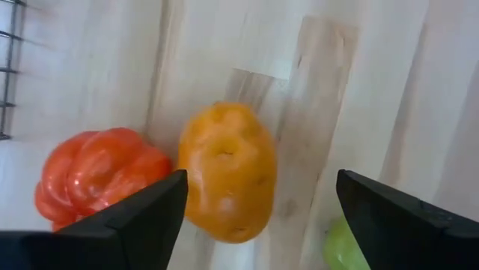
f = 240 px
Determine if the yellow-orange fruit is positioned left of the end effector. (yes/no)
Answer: Yes
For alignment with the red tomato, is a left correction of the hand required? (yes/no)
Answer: Yes
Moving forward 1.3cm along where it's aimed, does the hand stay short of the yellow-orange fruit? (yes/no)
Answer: Yes
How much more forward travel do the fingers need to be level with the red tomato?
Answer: ~1.9cm
